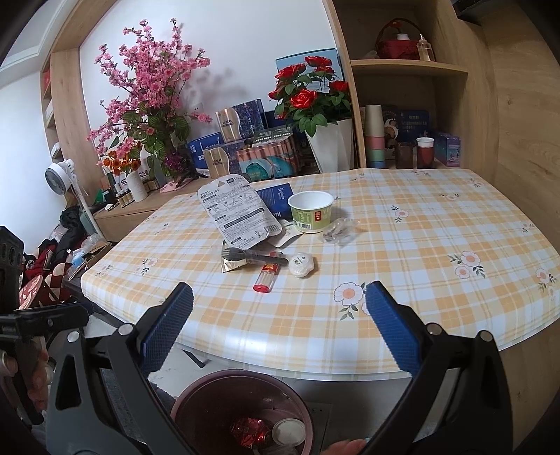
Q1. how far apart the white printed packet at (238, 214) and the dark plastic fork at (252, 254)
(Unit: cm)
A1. roughly 9.1cm

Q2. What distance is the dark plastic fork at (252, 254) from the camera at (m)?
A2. roughly 0.336m

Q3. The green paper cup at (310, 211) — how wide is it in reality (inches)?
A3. roughly 2.8in

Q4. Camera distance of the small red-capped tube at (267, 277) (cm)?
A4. roughly 31.7cm

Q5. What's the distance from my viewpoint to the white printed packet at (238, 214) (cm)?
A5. roughly 38.8cm

